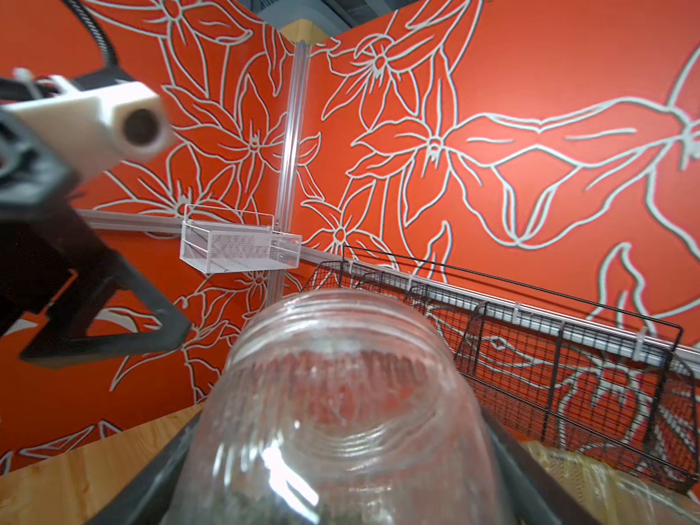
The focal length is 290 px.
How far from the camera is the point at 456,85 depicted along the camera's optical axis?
1.851 ft

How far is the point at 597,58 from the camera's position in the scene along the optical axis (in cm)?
43.5

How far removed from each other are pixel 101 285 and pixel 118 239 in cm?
51.2

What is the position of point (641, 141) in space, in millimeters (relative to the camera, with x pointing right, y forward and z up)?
(399, 409, 154)

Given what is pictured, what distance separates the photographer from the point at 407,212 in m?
0.64

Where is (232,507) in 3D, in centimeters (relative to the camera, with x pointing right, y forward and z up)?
(-2.3, 5.9, -4.6)

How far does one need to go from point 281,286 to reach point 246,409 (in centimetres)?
88.1

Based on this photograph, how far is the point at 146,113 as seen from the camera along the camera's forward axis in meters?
0.17

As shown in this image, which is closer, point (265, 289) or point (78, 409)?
point (78, 409)

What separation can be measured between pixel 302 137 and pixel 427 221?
0.47m

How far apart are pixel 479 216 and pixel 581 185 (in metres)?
0.15

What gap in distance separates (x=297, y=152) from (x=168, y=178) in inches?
14.12

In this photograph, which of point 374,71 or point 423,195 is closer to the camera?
point 423,195

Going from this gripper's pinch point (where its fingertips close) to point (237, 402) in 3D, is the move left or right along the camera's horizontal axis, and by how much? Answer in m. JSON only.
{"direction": "left", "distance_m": 0.025}

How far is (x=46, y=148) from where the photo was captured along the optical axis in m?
0.12

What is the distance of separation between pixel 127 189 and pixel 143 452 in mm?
500

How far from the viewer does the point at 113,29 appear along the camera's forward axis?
528 mm

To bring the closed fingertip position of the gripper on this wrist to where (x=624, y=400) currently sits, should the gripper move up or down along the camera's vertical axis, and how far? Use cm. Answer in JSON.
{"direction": "down", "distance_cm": 13.2}

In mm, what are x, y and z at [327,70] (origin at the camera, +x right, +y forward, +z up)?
(-62, 786, 486)

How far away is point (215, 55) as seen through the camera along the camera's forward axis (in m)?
0.67

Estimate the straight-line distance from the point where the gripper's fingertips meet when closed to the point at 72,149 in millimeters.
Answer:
171

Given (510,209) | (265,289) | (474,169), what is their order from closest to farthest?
(510,209), (474,169), (265,289)

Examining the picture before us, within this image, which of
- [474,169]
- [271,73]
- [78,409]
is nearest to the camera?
[474,169]

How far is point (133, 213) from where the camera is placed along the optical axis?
60.6 cm

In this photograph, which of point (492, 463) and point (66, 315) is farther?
point (66, 315)

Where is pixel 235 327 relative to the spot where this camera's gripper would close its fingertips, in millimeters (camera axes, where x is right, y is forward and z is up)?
(-337, 765, -129)

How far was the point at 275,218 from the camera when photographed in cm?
89.0
